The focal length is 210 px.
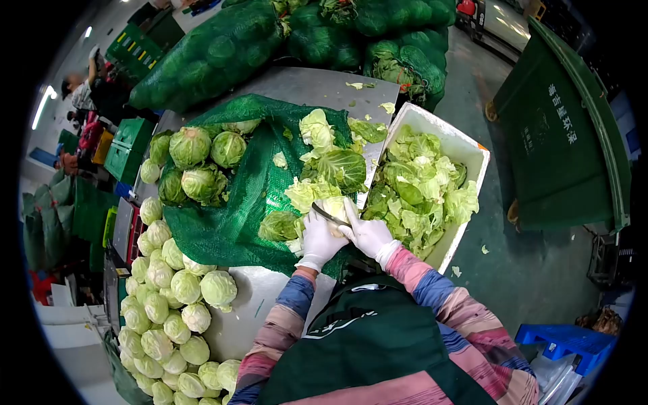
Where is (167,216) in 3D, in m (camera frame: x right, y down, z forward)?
(-0.528, 0.034, 0.505)

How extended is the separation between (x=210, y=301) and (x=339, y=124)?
70.2 cm

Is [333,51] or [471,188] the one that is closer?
[471,188]

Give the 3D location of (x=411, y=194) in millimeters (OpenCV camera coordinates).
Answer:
(249, -38, 626)

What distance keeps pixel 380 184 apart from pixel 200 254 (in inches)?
24.41

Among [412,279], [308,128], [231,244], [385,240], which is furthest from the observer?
[308,128]

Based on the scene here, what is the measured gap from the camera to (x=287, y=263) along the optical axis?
0.540 metres

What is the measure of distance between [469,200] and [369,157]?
42.9 centimetres

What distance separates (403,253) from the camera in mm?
409

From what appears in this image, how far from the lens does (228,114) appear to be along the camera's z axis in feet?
1.864

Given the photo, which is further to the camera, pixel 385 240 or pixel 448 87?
pixel 448 87

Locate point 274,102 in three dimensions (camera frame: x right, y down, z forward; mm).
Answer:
(-198, -352, 621)

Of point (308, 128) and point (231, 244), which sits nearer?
point (231, 244)

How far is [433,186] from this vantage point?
2.207ft

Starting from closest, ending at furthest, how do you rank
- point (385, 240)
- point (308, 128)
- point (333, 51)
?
point (385, 240) < point (308, 128) < point (333, 51)

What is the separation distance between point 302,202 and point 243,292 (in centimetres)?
36.9

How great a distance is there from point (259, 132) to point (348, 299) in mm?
614

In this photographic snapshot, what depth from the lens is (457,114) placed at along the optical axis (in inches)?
55.89

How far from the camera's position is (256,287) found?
606 millimetres

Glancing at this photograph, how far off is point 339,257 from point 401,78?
72.2 centimetres

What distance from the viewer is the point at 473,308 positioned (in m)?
0.271

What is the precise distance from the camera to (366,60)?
0.766 metres

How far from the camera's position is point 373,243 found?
43.1 centimetres
